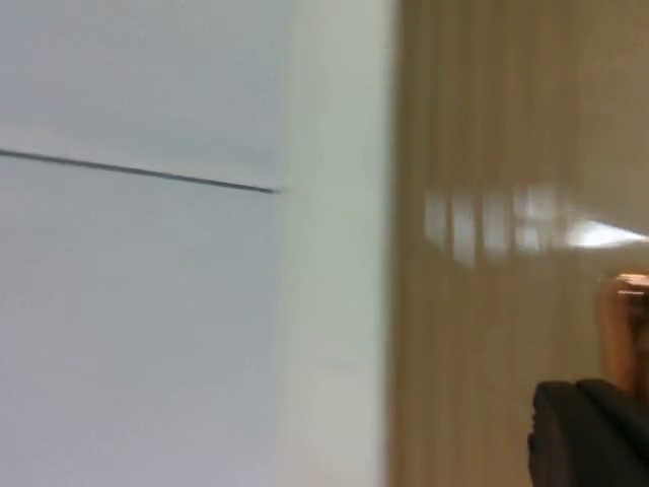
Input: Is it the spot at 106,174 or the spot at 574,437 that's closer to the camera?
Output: The spot at 574,437 is the nearer one.
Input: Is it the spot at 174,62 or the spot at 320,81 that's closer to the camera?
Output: The spot at 174,62 is the nearer one.
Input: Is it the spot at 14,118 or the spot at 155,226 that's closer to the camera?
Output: The spot at 14,118 is the nearer one.
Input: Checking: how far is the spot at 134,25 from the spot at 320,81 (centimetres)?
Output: 14.0 cm or so.
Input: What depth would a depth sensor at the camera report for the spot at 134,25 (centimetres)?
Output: Somewhere near 34.0 cm.
